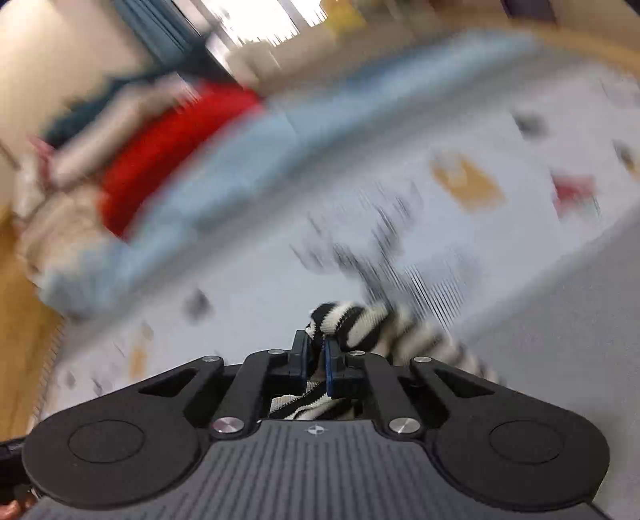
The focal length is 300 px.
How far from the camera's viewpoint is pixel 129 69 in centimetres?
102.6

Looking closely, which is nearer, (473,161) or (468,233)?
(468,233)

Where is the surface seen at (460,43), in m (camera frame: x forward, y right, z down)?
(0.653, 0.444, -0.704)

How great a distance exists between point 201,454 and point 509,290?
0.274 m

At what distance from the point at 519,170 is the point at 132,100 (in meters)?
0.925

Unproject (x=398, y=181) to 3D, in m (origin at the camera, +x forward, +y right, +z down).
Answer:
(0.413, 0.117, -0.128)

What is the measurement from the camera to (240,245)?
21.07 inches

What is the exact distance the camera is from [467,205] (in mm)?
321

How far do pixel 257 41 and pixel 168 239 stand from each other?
35.56 inches

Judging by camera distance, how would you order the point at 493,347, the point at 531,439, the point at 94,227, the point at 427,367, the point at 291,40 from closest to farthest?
the point at 531,439 → the point at 427,367 → the point at 493,347 → the point at 94,227 → the point at 291,40

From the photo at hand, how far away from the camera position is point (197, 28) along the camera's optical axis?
1.351 meters

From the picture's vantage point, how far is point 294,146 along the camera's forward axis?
59.7 cm

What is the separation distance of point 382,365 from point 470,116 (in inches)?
19.98

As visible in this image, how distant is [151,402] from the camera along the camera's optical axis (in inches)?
2.32

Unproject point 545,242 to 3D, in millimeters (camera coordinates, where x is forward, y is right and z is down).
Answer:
(237, 229, -27)

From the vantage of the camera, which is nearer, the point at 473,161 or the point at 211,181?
the point at 473,161

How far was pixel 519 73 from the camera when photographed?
16.92 inches

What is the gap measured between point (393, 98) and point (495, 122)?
264mm

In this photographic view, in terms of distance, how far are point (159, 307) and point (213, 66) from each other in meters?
0.705

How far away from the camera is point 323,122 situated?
1.934 ft

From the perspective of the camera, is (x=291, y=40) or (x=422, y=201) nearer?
(x=422, y=201)

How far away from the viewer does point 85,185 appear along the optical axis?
0.747 m

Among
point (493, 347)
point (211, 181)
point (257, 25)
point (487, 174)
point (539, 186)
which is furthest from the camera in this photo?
point (257, 25)
